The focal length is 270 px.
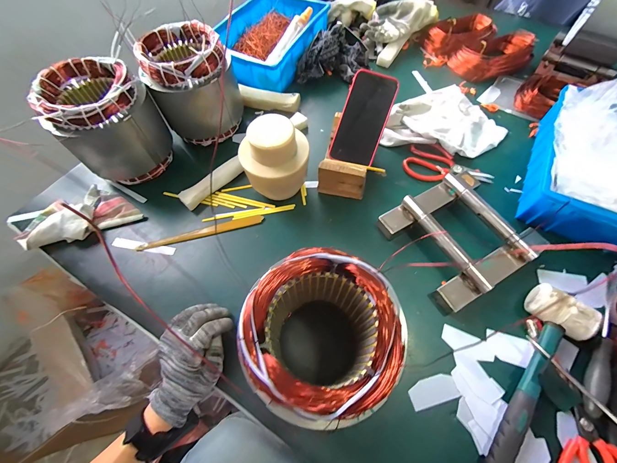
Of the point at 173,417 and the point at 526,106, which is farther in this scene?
the point at 526,106

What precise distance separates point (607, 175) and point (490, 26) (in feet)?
1.717

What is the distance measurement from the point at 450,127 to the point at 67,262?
0.736 meters

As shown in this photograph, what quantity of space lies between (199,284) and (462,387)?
1.319 feet

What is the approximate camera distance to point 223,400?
0.945 meters

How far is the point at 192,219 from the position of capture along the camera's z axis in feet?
1.552

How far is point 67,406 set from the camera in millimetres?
603

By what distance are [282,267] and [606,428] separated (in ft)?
1.430

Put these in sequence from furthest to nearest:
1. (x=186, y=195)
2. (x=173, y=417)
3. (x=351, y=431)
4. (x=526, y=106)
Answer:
1. (x=526, y=106)
2. (x=186, y=195)
3. (x=351, y=431)
4. (x=173, y=417)

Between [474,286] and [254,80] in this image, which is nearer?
[474,286]

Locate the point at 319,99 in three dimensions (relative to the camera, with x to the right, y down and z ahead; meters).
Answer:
(0.026, -0.303, 0.624)

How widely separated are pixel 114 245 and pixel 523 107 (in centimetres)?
83.9

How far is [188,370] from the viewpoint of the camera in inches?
13.15

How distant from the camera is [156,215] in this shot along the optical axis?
47.9 cm

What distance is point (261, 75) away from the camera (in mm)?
592

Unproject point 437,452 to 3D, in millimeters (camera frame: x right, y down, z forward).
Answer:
(158, 271, 335)

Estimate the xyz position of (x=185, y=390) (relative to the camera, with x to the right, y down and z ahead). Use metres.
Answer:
(-0.152, 0.195, 0.335)

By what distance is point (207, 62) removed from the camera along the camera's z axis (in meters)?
0.434

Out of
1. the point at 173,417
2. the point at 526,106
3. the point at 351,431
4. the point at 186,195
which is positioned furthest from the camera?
the point at 526,106

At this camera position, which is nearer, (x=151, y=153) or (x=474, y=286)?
(x=474, y=286)

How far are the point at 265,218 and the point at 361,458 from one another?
37.1 centimetres

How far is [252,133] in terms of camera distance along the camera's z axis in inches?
16.05

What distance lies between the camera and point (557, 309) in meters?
0.357
